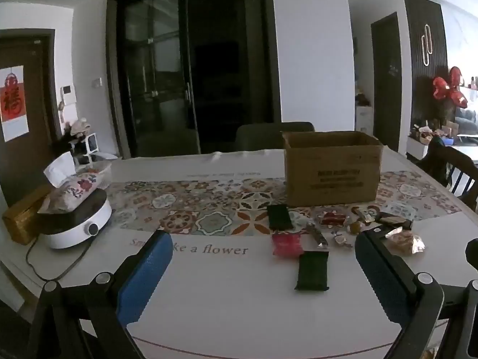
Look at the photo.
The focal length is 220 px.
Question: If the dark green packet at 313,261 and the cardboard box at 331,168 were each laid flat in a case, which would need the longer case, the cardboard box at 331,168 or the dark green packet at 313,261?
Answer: the cardboard box

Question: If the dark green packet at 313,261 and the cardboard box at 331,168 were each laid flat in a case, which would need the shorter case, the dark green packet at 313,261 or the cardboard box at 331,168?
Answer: the dark green packet

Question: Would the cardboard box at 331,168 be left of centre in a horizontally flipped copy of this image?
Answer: yes

